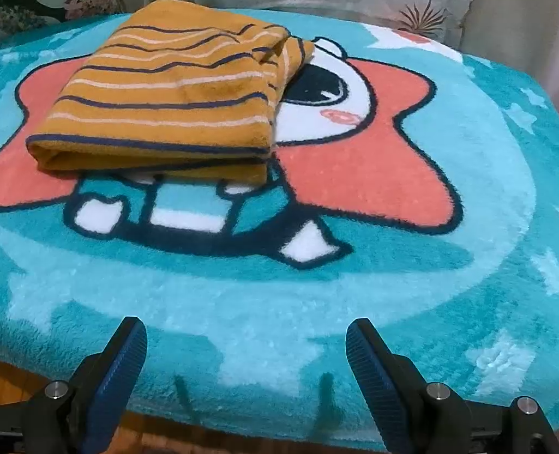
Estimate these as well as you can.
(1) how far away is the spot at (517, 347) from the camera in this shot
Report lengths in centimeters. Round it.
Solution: 18 cm
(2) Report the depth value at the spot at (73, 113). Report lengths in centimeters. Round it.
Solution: 22 cm
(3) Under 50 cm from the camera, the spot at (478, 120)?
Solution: Yep
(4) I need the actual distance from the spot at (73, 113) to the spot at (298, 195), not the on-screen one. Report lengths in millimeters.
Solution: 188 mm
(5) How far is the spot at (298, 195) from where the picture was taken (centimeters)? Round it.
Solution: 24 cm
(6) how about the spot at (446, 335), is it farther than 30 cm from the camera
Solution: Nope
